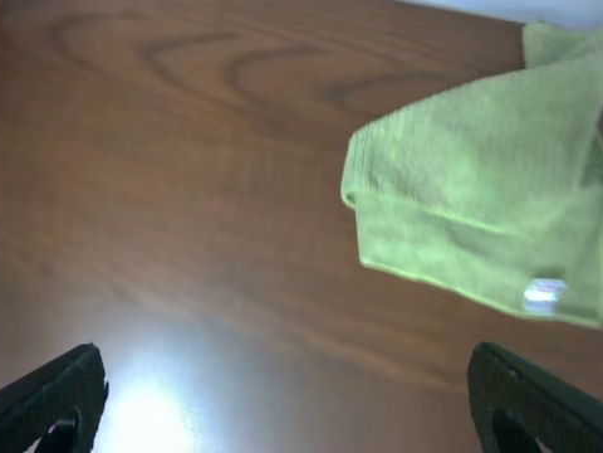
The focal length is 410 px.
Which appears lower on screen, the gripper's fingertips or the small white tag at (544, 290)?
The gripper's fingertips
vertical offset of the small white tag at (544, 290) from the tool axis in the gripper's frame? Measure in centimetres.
12.1cm down
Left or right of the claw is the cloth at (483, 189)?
Right
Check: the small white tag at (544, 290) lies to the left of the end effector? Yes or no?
No
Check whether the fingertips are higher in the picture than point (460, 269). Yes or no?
No
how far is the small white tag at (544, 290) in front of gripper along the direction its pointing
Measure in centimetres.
21.8cm
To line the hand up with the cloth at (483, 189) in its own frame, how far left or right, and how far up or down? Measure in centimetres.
17.2cm right, 4.6cm down
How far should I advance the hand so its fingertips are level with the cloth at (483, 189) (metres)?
0.258m
